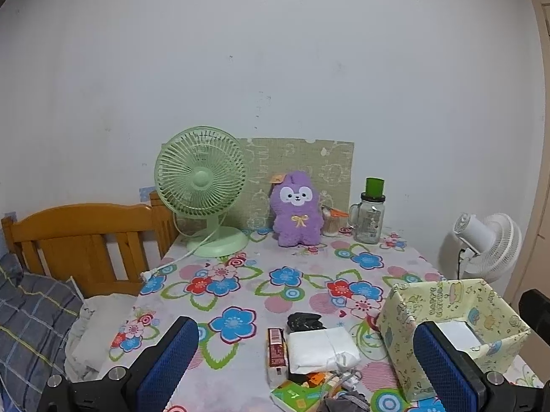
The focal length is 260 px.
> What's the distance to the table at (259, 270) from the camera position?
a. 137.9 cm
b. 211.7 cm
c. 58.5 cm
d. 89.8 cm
c
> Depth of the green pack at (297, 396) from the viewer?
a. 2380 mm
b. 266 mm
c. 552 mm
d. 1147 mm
b
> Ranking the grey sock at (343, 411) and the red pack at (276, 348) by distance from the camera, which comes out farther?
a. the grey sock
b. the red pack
b
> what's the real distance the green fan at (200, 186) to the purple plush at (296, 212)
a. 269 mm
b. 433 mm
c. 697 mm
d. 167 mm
a
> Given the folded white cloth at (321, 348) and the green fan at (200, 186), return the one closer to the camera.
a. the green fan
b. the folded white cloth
b
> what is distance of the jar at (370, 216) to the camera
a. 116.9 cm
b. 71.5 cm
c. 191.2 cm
b
